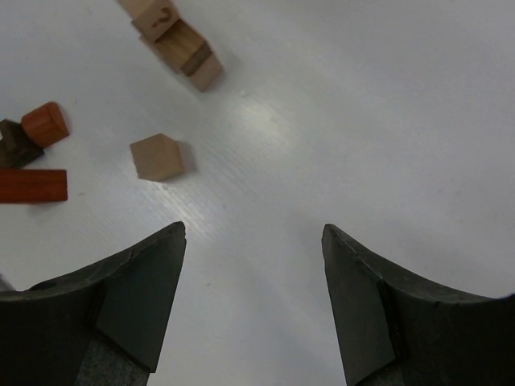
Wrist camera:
Operator: Please indicate whether the gripper jaws are to the right or left of the darker brown block at <22, 186> in the image.
Robot: right
Operator: For the tan cube at <156, 154> to end up horizontally centred in the image, which way sideways does it need to move?
Robot: right
